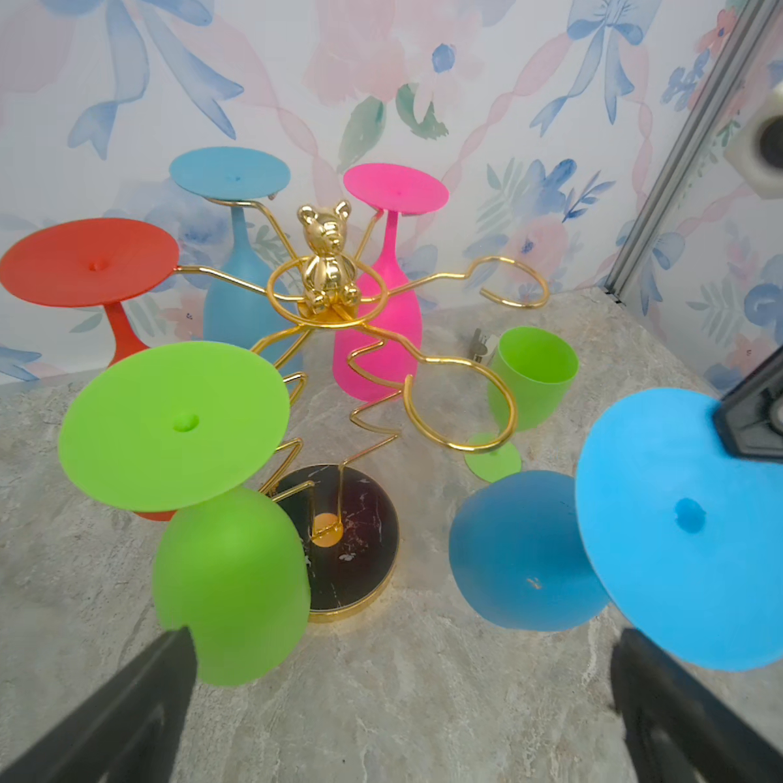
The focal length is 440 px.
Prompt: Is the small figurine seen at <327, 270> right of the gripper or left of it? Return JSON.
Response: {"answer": "left"}

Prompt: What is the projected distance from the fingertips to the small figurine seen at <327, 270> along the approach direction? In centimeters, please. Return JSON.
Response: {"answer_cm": 17.8}

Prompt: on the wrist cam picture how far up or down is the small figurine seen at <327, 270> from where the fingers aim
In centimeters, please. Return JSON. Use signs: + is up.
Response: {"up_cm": 4.2}

